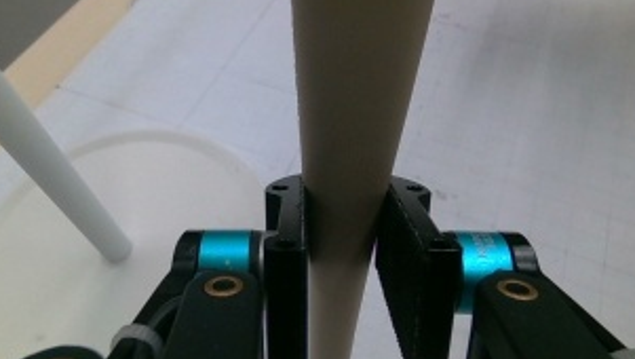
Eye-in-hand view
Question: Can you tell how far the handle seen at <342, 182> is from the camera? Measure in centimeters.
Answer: 9.0 cm.

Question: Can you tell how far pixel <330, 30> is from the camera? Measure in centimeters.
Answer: 7.0 cm.

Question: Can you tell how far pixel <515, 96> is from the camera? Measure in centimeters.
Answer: 38.9 cm.

